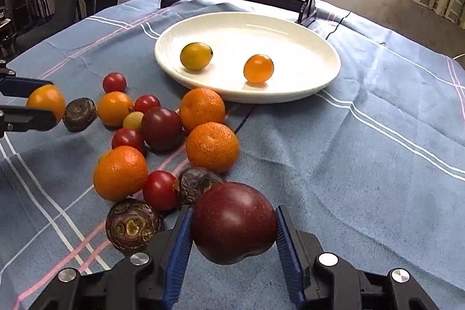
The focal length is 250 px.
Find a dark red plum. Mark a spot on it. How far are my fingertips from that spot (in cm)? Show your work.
Where the fingertips would meet: at (237, 217), depth ~ 12.9 cm
Dark red plum: at (233, 222), depth ~ 9.9 cm
Ahead = object depth - fingertip depth = 9.9 - 12.9 = -3.0 cm
Right of the fingertips ~ -0.2 cm
Down from the fingertips ~ -0.7 cm
Straight-line distance = sqrt(ahead**2 + right**2 + down**2) = sqrt((-3.0)**2 + (-0.2)**2 + (-0.7)**2) = 3.1 cm
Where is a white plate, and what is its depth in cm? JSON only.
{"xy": [298, 35], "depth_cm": 37.7}
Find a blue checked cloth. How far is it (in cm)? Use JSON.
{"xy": [375, 157], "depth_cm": 23.6}
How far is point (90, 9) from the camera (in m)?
1.511
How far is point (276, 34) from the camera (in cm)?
39.2
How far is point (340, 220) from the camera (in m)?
0.186
